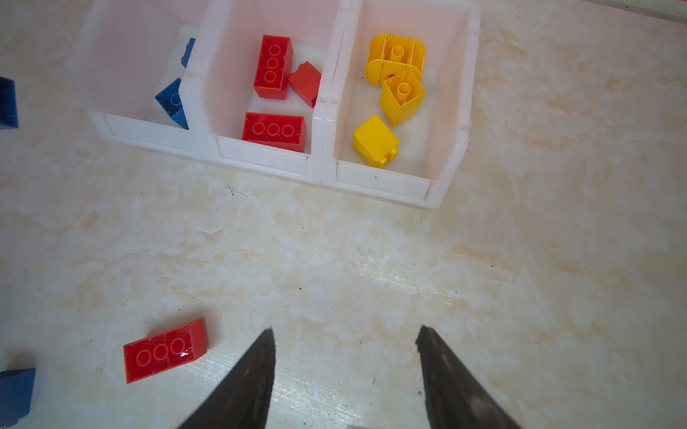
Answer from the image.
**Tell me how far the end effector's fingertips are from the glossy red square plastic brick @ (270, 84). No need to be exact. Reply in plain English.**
The gap is 0.27 m.

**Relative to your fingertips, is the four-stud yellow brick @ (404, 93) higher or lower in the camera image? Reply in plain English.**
In the camera image, the four-stud yellow brick @ (404, 93) appears higher than the fingertips.

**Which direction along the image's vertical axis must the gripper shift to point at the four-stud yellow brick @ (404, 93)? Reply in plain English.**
Shift up.

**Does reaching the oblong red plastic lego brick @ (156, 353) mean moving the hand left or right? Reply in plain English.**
The oblong red plastic lego brick @ (156, 353)? left.

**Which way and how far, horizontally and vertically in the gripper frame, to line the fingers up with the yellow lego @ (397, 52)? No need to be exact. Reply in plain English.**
It's 0.06 m right and 0.11 m up.

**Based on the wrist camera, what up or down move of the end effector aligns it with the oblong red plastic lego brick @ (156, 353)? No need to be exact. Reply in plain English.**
It's 0.13 m down.

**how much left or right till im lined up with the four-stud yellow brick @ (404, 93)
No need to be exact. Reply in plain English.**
Close to 0.06 m right.

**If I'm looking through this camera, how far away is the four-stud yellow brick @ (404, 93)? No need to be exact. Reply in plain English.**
Looks like 0.25 m.

